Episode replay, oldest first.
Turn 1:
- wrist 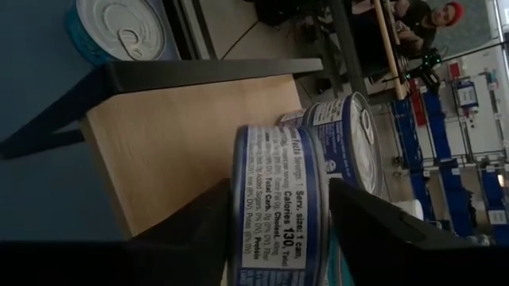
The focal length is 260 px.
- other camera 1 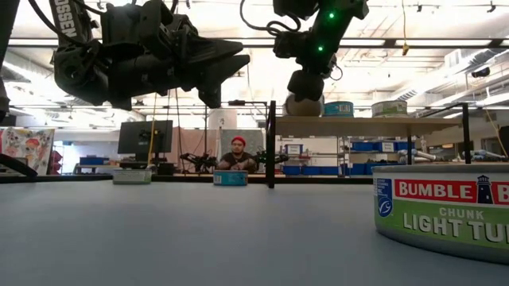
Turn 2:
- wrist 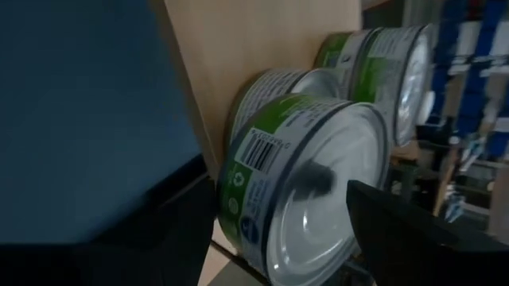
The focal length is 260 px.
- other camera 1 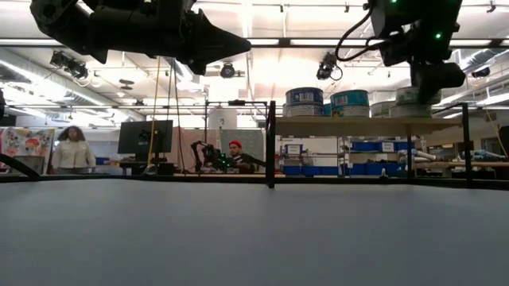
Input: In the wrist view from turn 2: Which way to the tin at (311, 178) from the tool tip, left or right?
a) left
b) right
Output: b)
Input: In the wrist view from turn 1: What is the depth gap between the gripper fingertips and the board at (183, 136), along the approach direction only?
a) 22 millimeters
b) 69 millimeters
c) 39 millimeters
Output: c)
